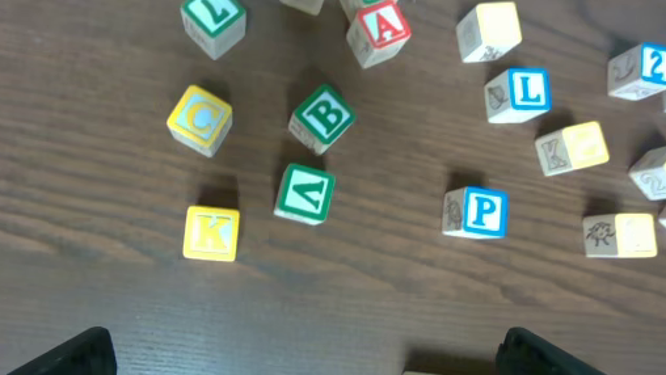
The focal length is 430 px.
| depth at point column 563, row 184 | 335 millimetres |
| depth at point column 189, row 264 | 267 millimetres |
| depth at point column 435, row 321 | 298 millimetres |
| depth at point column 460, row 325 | 301 millimetres |
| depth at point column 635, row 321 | 332 millimetres |
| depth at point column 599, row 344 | 323 millimetres |
